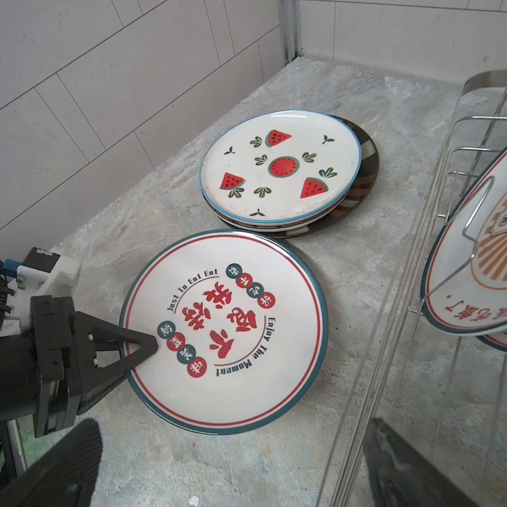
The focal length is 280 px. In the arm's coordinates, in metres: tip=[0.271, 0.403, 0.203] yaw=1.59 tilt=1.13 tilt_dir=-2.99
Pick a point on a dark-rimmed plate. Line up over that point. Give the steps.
Dark-rimmed plate: at (367, 162)
Where the gripper would land: (281, 474)
Gap right in the image ≈ 0.149 m
Gap up in the image ≈ 0.295 m
Image right, in the arm's axes = (cos(yaw), sin(yaw)) = (cos(1.59), sin(1.59)) = (-0.019, 1.000)
Image up, in the arm's axes = (-sin(yaw), cos(yaw)) = (-1.000, -0.019)
Move = gap right × image right + gap up × image up = 0.149 × (-0.019, 1.000) + 0.295 × (-1.000, -0.019) = (-0.298, 0.143) m
Goal = tip + move = (0.271, 0.403) + (-0.298, 0.143) = (-0.027, 0.546) m
Distance to move = √((-0.298)² + 0.143²) = 0.331 m
Lined up before the move (within 0.02 m)? 0.331 ≥ 0.02, so no
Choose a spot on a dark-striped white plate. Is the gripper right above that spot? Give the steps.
Dark-striped white plate: at (229, 334)
Where the gripper would land: (281, 474)
Gap right in the image ≈ -0.038 m
Gap up in the image ≈ 0.115 m
Image right, in the arm's axes = (cos(yaw), sin(yaw)) = (cos(1.59), sin(1.59)) = (-0.019, 1.000)
Image up, in the arm's axes = (-sin(yaw), cos(yaw)) = (-1.000, -0.019)
Move = gap right × image right + gap up × image up = -0.038 × (-0.019, 1.000) + 0.115 × (-1.000, -0.019) = (-0.114, -0.040) m
Goal = tip + move = (0.271, 0.403) + (-0.114, -0.040) = (0.157, 0.363) m
Distance to move = √((-0.114)² + (-0.040)²) = 0.121 m
Lined up (within 0.02 m)? 0.121 ≥ 0.02, so no
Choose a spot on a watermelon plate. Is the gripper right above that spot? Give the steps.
Watermelon plate: at (280, 167)
Where the gripper would land: (281, 474)
Gap right in the image ≈ 0.044 m
Gap up in the image ≈ 0.316 m
Image right, in the arm's axes = (cos(yaw), sin(yaw)) = (cos(1.59), sin(1.59)) = (-0.019, 1.000)
Image up, in the arm's axes = (-sin(yaw), cos(yaw)) = (-1.000, -0.019)
Move = gap right × image right + gap up × image up = 0.044 × (-0.019, 1.000) + 0.316 × (-1.000, -0.019) = (-0.317, 0.038) m
Goal = tip + move = (0.271, 0.403) + (-0.317, 0.038) = (-0.046, 0.441) m
Distance to move = √((-0.317)² + 0.038²) = 0.319 m
Lined up (within 0.02 m)? 0.319 ≥ 0.02, so no
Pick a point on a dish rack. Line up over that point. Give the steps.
Dish rack: at (382, 316)
Where the gripper would land: (281, 474)
Gap right in the image ≈ 0.114 m
Gap up in the image ≈ 0.117 m
Image right, in the arm's axes = (cos(yaw), sin(yaw)) = (cos(1.59), sin(1.59)) = (-0.019, 1.000)
Image up, in the arm's axes = (-sin(yaw), cos(yaw)) = (-1.000, -0.019)
Move = gap right × image right + gap up × image up = 0.114 × (-0.019, 1.000) + 0.117 × (-1.000, -0.019) = (-0.119, 0.112) m
Goal = tip + move = (0.271, 0.403) + (-0.119, 0.112) = (0.152, 0.515) m
Distance to move = √((-0.119)² + 0.112²) = 0.163 m
Lined up before the move (within 0.02 m)? 0.163 ≥ 0.02, so no
